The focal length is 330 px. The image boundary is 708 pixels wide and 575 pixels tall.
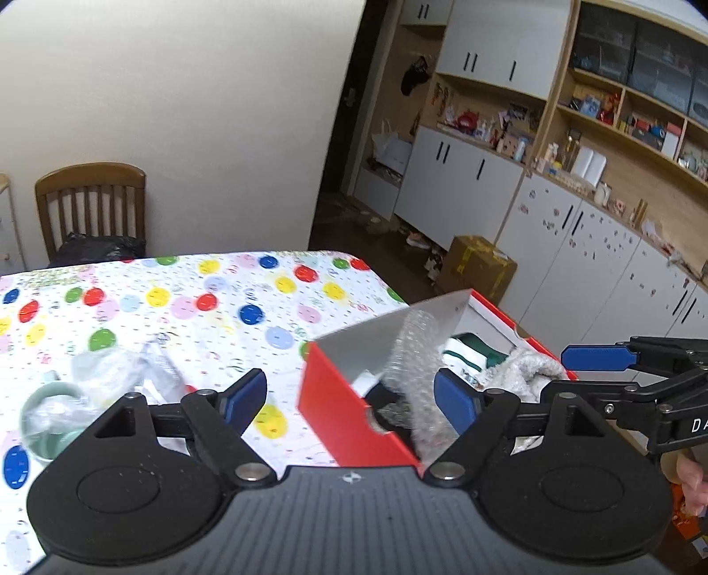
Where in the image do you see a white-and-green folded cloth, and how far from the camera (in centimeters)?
(468, 354), 37.2 centimeters

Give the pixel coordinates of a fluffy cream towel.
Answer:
(527, 369)

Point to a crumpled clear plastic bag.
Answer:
[115,376]

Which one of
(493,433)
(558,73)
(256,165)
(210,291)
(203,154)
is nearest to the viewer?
(493,433)

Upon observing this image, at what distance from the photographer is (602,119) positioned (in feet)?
4.223

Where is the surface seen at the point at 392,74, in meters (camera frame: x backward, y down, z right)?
(-2.560, -2.023, 0.381)

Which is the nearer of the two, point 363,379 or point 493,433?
point 493,433

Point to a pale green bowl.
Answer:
(48, 420)

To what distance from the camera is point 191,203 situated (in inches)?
43.44

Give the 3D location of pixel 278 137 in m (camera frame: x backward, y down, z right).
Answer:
(-1.134, -0.591, -0.272)

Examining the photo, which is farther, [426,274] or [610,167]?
[426,274]

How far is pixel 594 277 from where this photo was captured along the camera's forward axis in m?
1.432

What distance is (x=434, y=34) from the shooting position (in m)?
2.150

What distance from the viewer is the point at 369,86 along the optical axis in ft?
8.612

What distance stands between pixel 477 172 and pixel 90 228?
214.9 centimetres

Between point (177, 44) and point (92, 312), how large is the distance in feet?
3.013

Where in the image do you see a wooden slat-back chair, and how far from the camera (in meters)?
[90,207], 0.864 meters

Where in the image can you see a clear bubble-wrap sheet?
(414, 376)

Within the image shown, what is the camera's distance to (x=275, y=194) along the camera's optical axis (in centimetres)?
127.8

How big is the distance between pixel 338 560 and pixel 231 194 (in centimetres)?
129.2

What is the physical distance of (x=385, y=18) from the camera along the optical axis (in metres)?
2.247

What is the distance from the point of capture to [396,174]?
9.034ft

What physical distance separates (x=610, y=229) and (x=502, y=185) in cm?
74.9
